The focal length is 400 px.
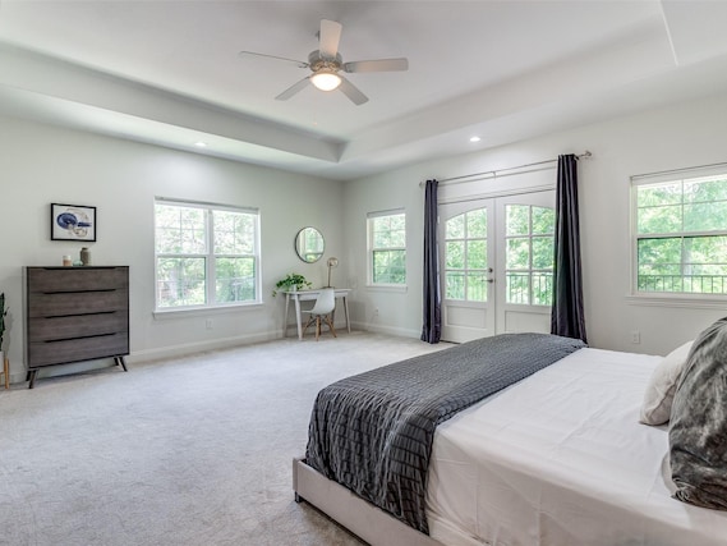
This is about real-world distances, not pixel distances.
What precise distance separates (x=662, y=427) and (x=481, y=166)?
14.1 ft

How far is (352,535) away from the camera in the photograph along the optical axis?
67.6 inches

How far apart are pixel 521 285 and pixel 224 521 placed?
13.4 feet

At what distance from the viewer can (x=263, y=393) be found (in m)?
3.61

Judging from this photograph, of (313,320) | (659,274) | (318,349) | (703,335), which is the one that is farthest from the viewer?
(313,320)

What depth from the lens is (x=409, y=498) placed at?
141cm

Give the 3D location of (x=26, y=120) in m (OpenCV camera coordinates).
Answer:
(-3.41, -1.54, 4.16)

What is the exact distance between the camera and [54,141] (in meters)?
4.32

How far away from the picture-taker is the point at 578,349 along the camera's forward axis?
8.61ft

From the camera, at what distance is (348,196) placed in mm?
7066

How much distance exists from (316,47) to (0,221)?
3510 mm

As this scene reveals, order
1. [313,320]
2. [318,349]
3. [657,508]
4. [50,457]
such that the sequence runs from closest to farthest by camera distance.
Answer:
[657,508]
[50,457]
[318,349]
[313,320]

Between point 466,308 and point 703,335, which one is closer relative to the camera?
point 703,335

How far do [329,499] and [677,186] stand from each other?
424cm

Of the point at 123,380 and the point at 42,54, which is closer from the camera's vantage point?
the point at 42,54

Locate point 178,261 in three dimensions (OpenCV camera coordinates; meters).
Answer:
(-2.41, -0.15, 5.30)

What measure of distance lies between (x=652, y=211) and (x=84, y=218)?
6.02m

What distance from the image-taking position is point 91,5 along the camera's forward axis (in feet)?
9.03

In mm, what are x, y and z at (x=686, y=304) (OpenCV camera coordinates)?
(3093, 305, 3689)

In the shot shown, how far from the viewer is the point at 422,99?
13.9ft

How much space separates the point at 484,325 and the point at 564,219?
5.51 ft

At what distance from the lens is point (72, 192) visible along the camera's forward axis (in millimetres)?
4432
